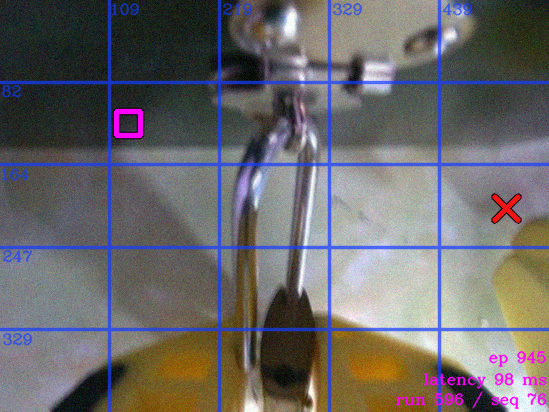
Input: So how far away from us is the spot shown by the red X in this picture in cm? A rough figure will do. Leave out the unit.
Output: 13
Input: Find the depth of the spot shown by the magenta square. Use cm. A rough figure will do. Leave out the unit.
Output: 7
